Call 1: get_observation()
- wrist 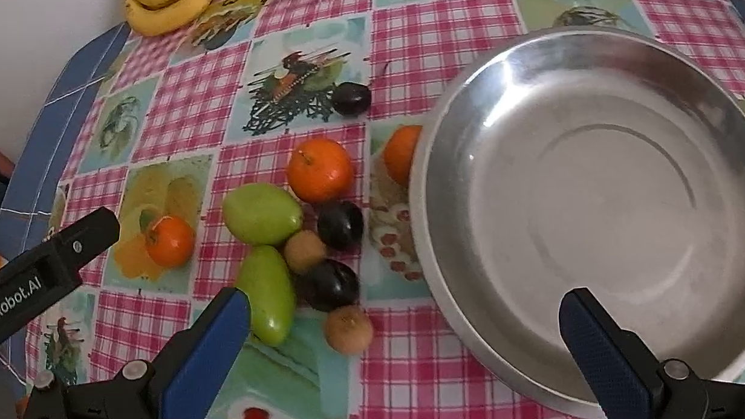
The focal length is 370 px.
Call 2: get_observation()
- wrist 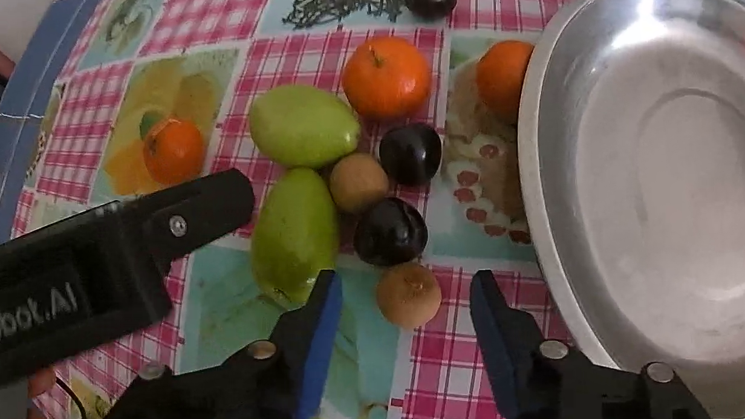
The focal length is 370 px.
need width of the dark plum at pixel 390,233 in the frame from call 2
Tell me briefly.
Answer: About 3.0 cm across.
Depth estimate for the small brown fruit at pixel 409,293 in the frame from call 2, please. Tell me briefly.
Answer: Maybe 13.5 cm.
